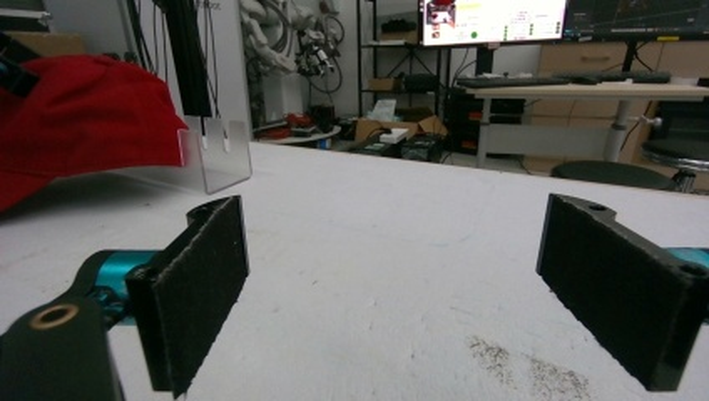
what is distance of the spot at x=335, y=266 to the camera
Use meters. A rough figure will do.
0.24 m

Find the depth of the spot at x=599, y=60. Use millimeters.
2059 mm

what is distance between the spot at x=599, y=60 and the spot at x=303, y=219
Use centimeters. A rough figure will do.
240 cm

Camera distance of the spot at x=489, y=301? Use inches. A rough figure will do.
8 in

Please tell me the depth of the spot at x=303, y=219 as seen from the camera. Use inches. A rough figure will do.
12 in

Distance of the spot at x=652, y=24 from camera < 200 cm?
yes

